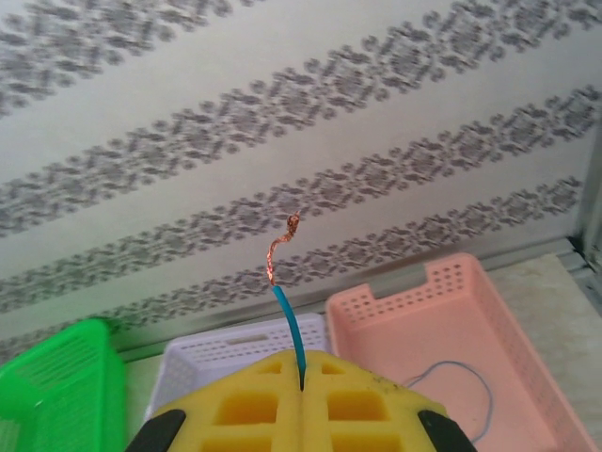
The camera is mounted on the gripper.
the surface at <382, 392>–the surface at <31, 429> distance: 827 mm
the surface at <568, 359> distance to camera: 442 mm
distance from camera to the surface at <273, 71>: 374 mm
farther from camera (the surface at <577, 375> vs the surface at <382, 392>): the surface at <577, 375>
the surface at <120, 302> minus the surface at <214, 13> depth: 294 mm
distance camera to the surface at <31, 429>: 650 mm
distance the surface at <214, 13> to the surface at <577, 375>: 552 mm
